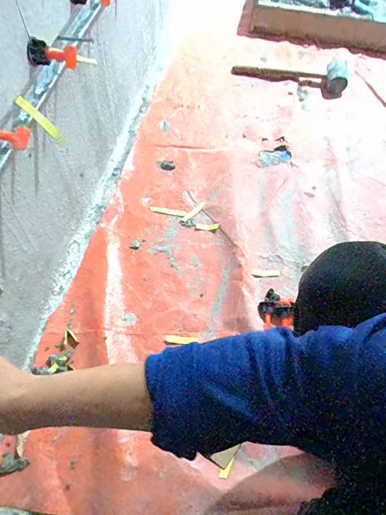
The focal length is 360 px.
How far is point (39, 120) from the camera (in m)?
0.46
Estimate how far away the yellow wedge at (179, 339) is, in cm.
68.1
